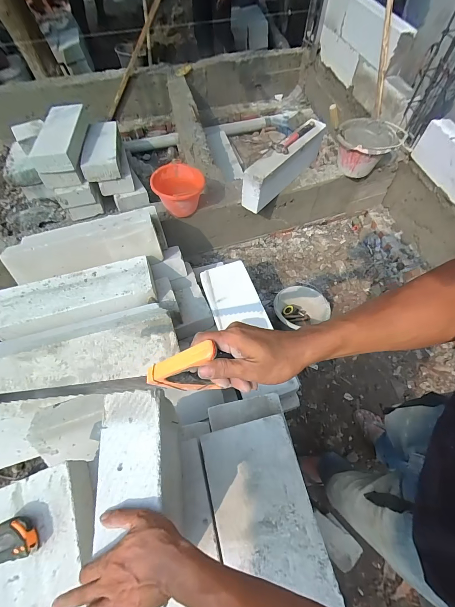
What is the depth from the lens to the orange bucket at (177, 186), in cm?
137.1
